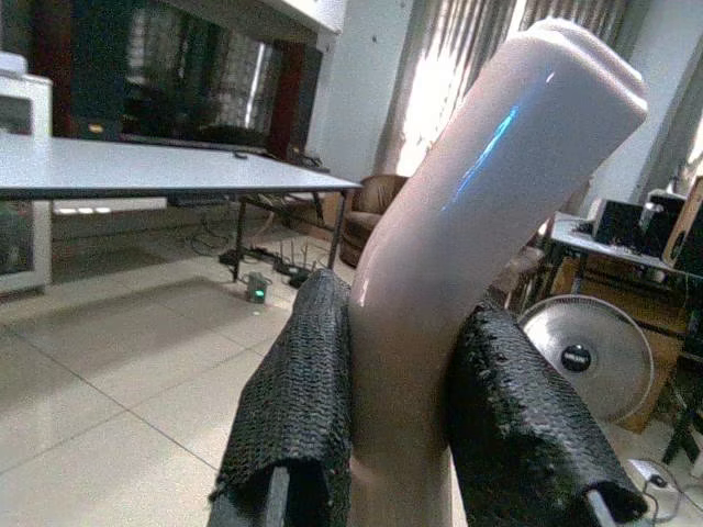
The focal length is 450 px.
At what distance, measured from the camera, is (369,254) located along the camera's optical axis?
8.2cm

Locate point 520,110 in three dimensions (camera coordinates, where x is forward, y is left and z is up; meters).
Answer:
(0.069, -0.026, 0.023)

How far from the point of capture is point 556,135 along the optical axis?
0.224 feet

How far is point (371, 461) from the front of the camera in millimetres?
82

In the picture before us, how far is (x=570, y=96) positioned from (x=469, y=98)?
1.7 centimetres

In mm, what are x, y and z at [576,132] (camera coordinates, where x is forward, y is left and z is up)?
(68, -35, 20)

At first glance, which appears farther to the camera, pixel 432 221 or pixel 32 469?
pixel 32 469

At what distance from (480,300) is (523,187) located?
0.022m

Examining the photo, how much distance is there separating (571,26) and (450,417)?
0.068m

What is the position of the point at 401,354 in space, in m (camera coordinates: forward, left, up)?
(0.075, -0.008, -0.016)

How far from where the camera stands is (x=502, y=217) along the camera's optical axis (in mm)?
71

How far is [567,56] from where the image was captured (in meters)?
0.066

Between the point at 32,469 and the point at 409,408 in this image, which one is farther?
the point at 32,469

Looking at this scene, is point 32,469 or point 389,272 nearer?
point 389,272

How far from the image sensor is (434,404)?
7.8cm

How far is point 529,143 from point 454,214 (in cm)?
1.6

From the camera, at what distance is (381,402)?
0.078 m

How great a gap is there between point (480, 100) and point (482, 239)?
0.077 feet

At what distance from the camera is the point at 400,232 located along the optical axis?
7.6cm

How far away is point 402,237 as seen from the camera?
0.075 metres
